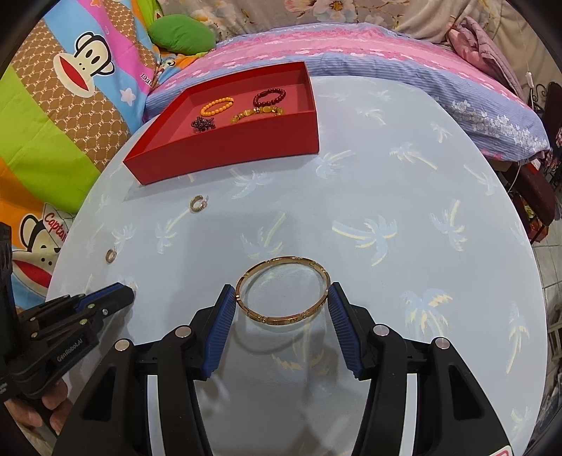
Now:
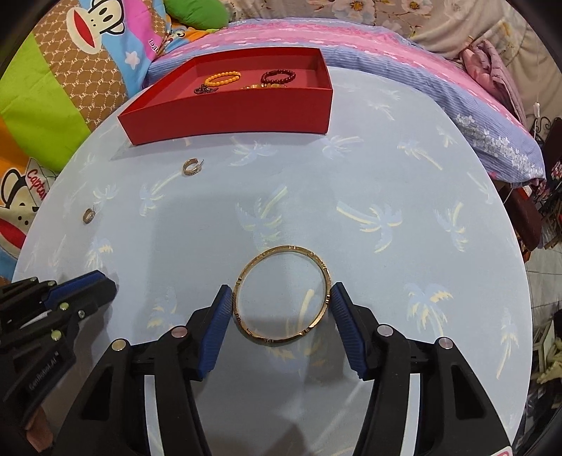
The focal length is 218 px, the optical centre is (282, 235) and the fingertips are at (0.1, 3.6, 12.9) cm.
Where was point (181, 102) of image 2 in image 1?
[180, 142]
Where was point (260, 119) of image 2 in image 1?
[254, 149]
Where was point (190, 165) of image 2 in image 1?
[196, 202]
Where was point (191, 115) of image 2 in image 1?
[190, 154]
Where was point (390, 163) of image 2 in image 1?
[382, 172]
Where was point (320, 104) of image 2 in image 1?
[308, 126]
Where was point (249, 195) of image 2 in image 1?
[251, 226]
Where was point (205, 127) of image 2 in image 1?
[205, 162]
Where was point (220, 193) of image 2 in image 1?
[226, 226]
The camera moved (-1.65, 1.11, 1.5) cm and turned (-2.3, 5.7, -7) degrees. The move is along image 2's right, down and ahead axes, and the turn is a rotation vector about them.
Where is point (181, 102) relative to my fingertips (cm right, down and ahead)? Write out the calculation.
In image 1: (180, 142)
Lens distortion: too large to triangulate
Depth by eye: about 16.8 cm
Right of the camera: about -9.9 cm
Down from the camera: about -13.2 cm
From the fingertips = (right, down, depth) - fingertips = (-9.9, -13.2, 16.8) - (0.1, 3.6, 12.9) = (-10.0, -16.8, 3.9) cm
Is that point where the fingertips would close? no
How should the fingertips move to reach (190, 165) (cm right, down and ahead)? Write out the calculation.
In image 1: (196, 202)
Lens distortion: too large to triangulate
Depth by eye: about 18.5 cm
Right of the camera: about -8.7 cm
Down from the camera: about -6.6 cm
From the fingertips = (right, down, depth) - fingertips = (-8.7, -6.6, 18.5) - (0.1, 3.6, 12.9) = (-8.8, -10.2, 5.6) cm
Is that point where the fingertips would close? no
